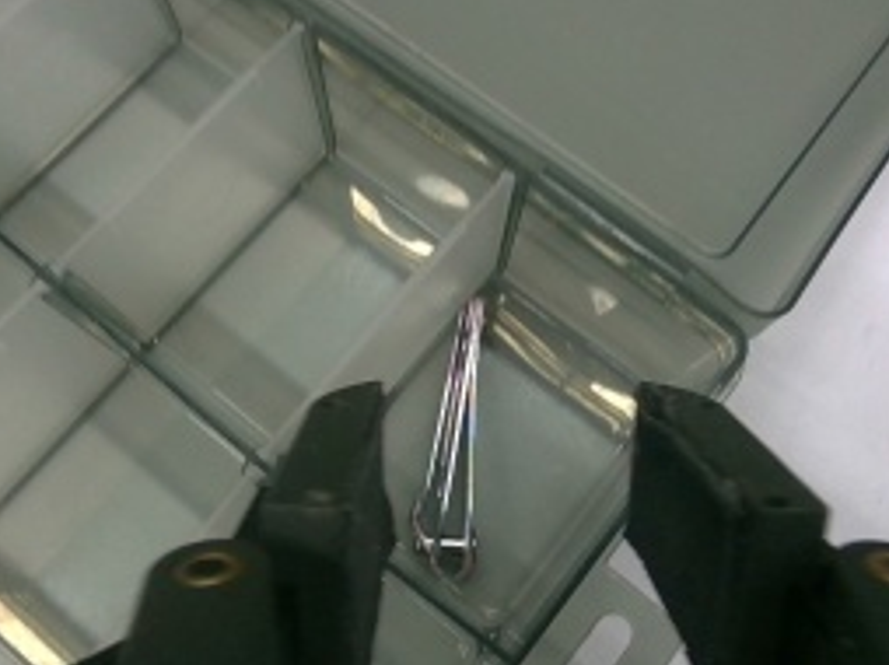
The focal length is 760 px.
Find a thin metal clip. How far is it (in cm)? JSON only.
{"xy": [460, 453], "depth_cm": 16.0}
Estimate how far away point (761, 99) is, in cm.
17.5
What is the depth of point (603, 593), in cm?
14.2
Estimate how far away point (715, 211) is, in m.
0.166
